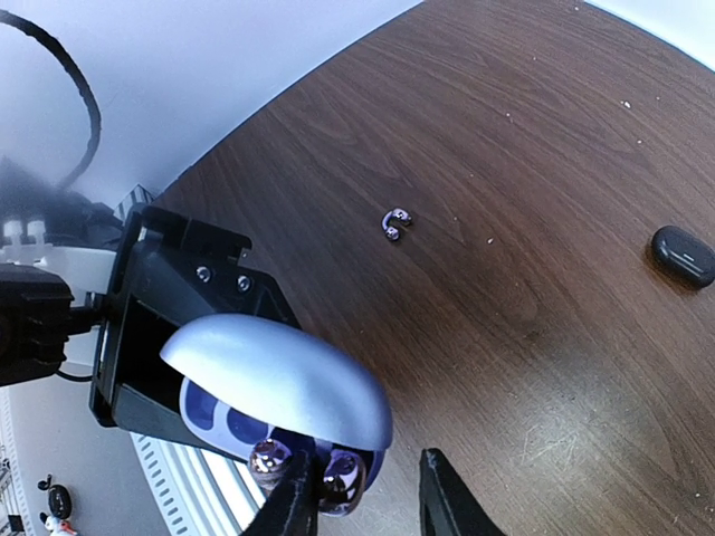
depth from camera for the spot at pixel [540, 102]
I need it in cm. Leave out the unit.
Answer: 35.4
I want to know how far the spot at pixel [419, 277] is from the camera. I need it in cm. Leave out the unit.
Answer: 31.9
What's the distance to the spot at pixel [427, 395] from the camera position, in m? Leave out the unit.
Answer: 0.277
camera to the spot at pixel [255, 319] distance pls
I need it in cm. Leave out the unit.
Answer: 8.9
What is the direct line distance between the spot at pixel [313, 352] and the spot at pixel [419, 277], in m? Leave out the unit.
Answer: 0.243
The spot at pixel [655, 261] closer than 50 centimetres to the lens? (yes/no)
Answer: Yes.
